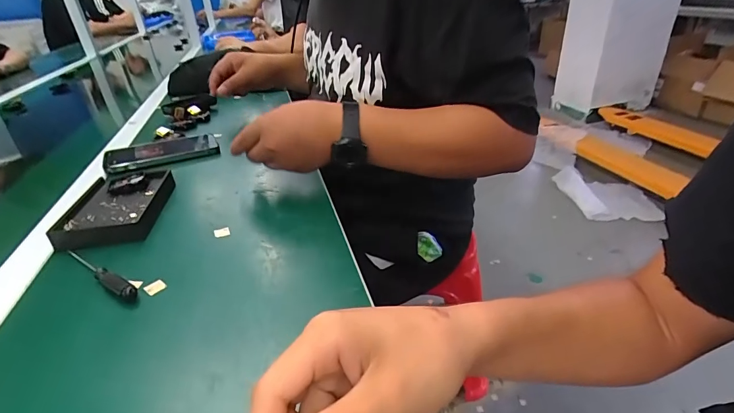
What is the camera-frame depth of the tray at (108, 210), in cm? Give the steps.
Edges: (52, 246), (170, 171)
Actual size parallel to the image plane ≈ 16.5 cm
Size in pixels = √((170 - 52)² + (246 - 171)²) = 140 px
Focal length ≈ 380 px
Distance from the camera = focal length × actual size / size in pixels = 380 × 16.5 / 140 = 44.8 cm
